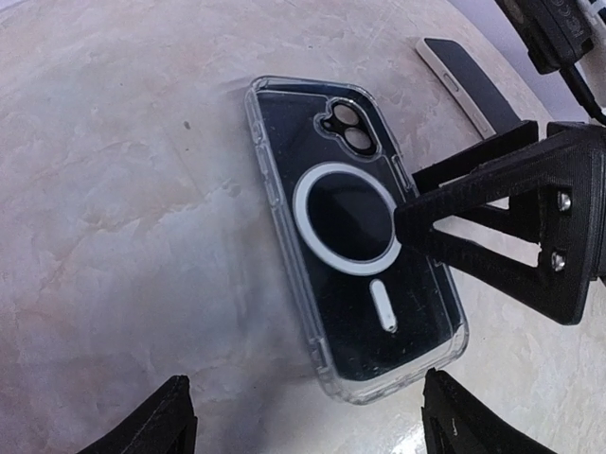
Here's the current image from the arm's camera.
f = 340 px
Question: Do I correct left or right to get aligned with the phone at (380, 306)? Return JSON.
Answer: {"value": "right"}

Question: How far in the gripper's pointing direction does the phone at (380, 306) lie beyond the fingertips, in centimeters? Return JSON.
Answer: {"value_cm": 4.7}

